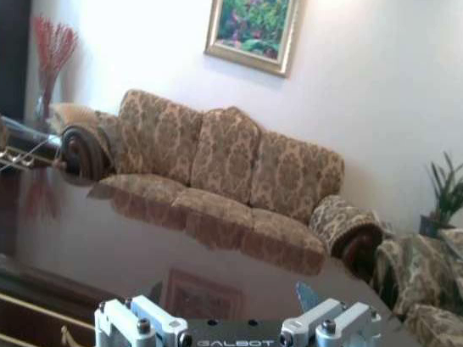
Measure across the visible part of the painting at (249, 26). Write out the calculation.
Actual span ≈ 80.8 cm
Edge pixels: (210, 20), (295, 33)
Span in the image = √((295 − 210)² + (33 − 20)²) = 86 px
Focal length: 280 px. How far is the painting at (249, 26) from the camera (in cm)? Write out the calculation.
Depth = focal length × actual span / span in the image = 280 × 80.8 / 86 = 263.1 cm
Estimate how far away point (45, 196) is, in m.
1.182
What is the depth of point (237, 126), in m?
2.498
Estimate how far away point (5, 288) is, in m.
0.754
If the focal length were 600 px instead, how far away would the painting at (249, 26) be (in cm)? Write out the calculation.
Depth = focal length × actual span / span in the image = 600 × 80.8 / 86 = 563.7 cm
